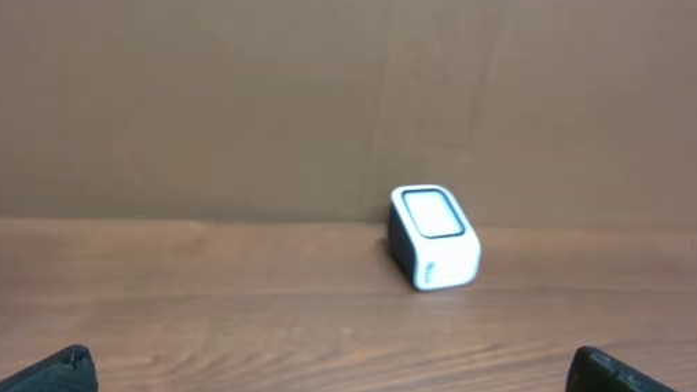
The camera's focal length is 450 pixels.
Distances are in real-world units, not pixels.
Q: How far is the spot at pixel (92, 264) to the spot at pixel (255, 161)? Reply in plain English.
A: Best guess: 24.6 cm.
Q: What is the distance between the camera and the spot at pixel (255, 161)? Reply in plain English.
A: Around 62.8 cm.
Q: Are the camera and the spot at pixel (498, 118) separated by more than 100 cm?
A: No
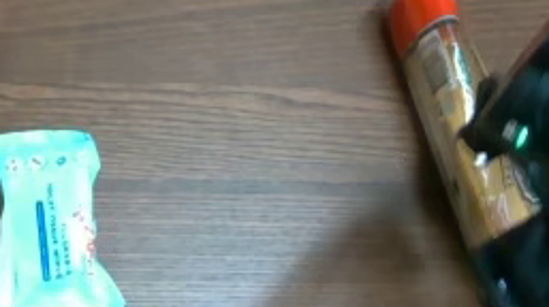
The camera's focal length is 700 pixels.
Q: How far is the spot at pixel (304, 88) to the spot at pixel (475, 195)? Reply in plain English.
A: Best guess: 13.9 cm.
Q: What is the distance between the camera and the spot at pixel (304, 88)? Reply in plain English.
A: Around 51.5 cm.
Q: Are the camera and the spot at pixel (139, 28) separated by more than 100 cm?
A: No
